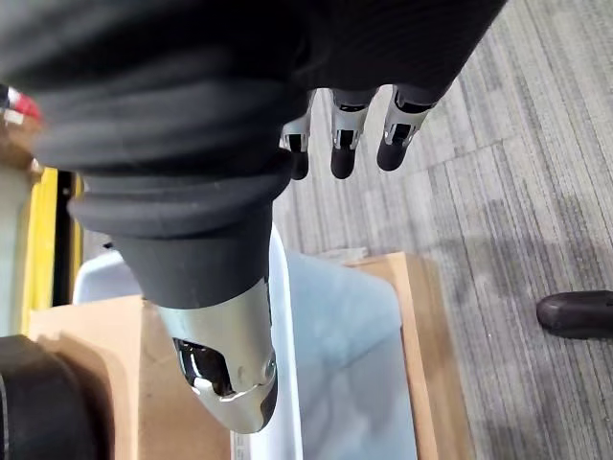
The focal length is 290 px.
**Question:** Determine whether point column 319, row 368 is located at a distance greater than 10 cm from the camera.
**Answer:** yes

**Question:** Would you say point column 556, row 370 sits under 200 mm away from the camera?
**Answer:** no

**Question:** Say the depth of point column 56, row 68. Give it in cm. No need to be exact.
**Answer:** about 4 cm

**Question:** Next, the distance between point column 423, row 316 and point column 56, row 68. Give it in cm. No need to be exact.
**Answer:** about 54 cm

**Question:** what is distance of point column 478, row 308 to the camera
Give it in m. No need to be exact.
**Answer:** about 0.54 m

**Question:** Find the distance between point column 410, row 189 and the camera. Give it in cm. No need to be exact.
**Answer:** about 63 cm

